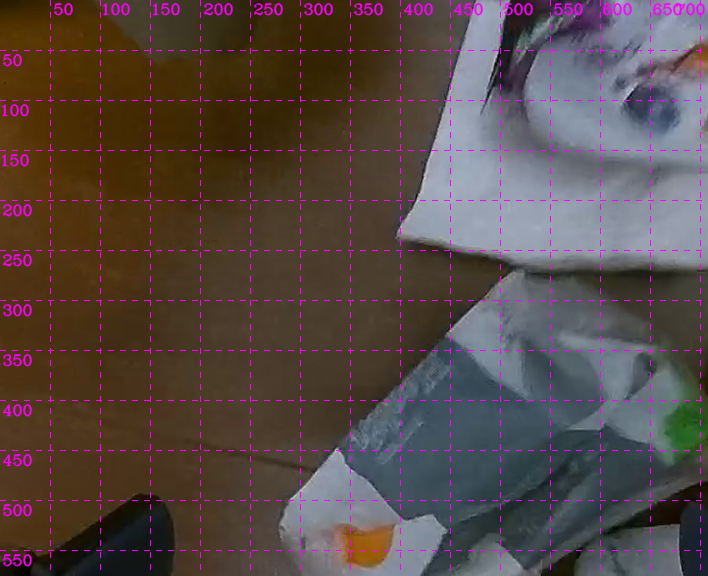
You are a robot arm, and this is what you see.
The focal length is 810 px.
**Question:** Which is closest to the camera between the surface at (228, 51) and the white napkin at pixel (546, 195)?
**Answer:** The closer one is the white napkin at pixel (546, 195).

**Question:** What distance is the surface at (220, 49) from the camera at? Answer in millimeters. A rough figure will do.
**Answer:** Estimated at 241 mm.

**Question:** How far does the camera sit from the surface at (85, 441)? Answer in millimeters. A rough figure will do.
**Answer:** It's 248 mm away.

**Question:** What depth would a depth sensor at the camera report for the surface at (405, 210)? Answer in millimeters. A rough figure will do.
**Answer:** The depth is 235 mm.

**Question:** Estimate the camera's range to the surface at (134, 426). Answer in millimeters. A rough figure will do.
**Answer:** Around 245 mm.

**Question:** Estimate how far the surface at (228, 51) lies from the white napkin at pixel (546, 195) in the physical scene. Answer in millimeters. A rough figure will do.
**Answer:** The distance is about 107 mm.

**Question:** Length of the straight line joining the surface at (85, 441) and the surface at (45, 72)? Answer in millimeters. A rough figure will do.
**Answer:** ~121 mm

